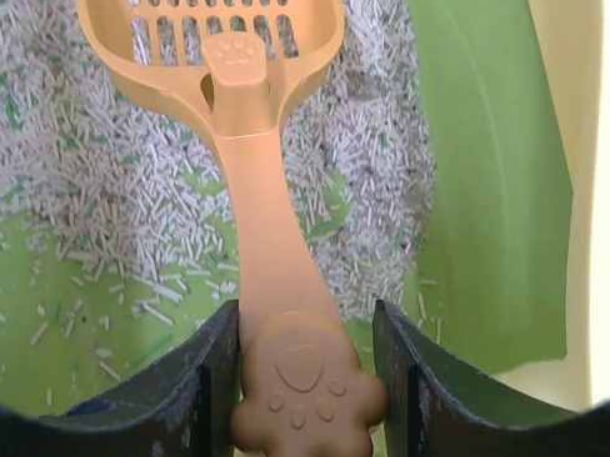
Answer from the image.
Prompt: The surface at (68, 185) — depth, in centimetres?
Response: That's 22.8 centimetres.

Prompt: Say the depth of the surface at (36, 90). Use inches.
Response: It's 9.2 inches away.

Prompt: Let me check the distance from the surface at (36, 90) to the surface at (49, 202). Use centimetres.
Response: They're about 5.5 centimetres apart.

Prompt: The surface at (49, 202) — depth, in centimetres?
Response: 22.5 centimetres from the camera.

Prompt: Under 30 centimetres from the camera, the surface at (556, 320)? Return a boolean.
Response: True

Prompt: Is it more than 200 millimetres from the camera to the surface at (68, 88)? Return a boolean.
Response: True

